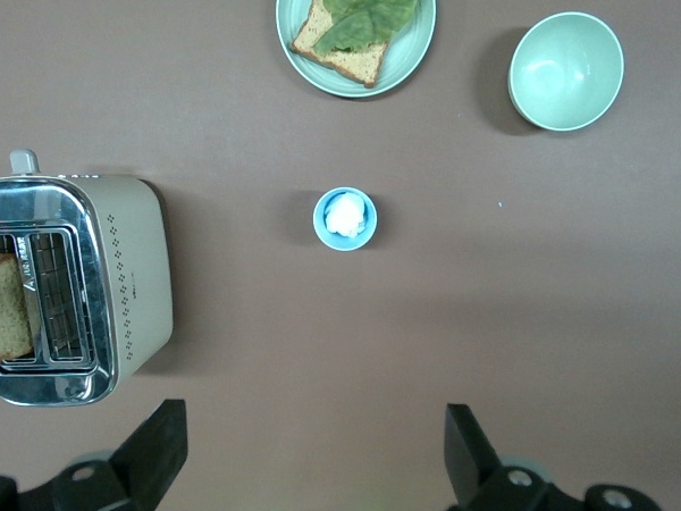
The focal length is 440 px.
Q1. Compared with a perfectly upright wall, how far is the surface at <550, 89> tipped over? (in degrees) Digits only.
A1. 85

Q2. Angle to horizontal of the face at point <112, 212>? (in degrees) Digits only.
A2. 90

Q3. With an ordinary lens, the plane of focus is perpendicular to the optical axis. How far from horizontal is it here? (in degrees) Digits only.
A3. 10

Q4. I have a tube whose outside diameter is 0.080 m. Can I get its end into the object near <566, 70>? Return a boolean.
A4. true

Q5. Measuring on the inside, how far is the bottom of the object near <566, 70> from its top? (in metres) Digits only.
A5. 0.043

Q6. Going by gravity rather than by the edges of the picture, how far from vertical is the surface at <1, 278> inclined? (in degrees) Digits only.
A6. 23

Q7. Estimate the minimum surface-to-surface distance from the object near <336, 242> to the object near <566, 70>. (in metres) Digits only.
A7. 0.211

